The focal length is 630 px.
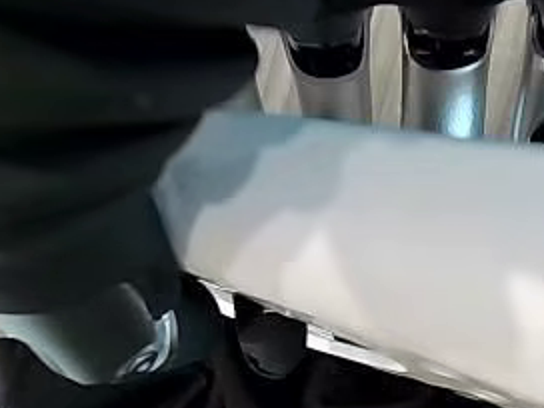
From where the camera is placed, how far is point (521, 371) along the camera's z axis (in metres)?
0.062

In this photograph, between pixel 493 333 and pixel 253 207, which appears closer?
pixel 493 333

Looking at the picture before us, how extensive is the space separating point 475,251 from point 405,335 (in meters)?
0.017

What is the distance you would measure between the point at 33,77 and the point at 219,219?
0.040 m

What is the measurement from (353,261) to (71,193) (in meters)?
0.033

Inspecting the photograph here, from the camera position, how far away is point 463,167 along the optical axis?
7.8 cm

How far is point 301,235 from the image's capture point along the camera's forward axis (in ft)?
0.277

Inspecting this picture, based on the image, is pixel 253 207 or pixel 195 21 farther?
pixel 253 207

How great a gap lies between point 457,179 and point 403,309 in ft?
0.057

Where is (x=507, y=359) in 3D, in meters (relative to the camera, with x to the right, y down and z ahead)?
(0.025, 0.016, 0.063)

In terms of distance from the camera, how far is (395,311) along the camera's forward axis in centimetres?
7.6

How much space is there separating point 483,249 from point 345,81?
75 mm

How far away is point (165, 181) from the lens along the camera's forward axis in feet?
0.315

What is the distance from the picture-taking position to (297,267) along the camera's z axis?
8.5 cm

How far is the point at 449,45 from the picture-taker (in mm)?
116

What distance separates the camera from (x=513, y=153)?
0.076 m

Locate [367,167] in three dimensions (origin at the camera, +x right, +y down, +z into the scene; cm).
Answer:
(1.3, -0.5, 8.5)

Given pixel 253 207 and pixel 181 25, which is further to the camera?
pixel 253 207

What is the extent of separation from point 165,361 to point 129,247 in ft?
0.083

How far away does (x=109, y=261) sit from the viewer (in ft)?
0.261

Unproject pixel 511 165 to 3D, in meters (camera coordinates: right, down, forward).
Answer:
(0.028, -0.005, 0.074)
